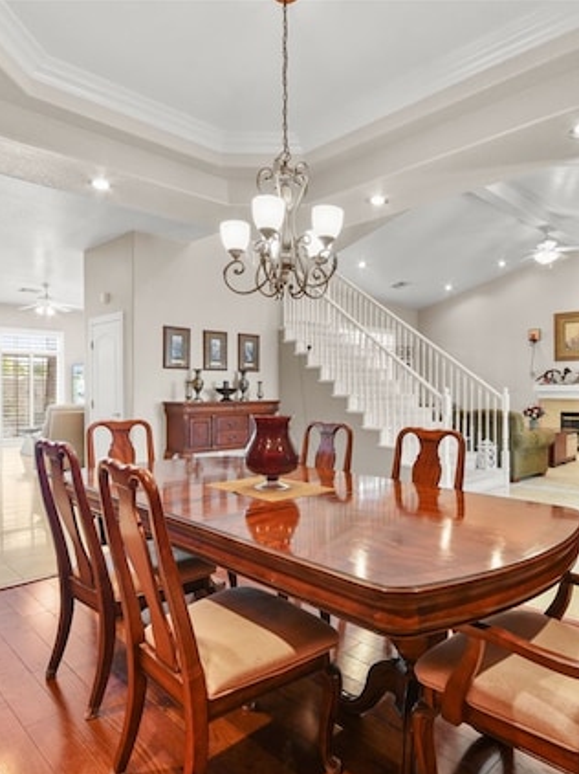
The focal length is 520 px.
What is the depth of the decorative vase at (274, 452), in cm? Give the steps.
Opposite edges: (272, 414), (272, 491)
Real size ≈ 32.7 cm
Size in the image = 491 - 414 = 77 px
Distance = focal length · real size / size in the image = 520 · 32.7 / 77 = 220.8 cm
